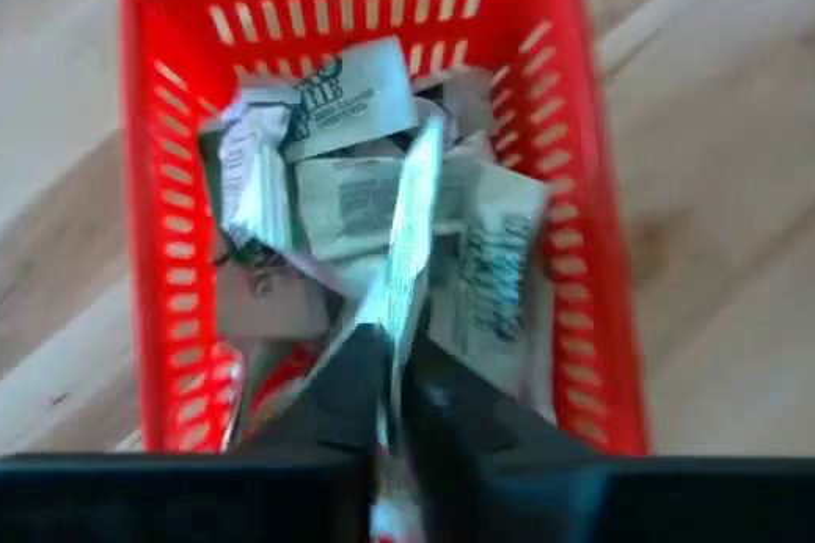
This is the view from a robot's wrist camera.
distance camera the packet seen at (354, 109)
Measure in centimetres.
13.2 centimetres.
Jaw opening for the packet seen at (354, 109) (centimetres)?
That'd be about 3.1 centimetres.
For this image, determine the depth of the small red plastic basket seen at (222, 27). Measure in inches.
Depth: 5.5 inches.
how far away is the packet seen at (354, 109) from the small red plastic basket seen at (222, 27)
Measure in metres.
Looks like 0.045 metres.
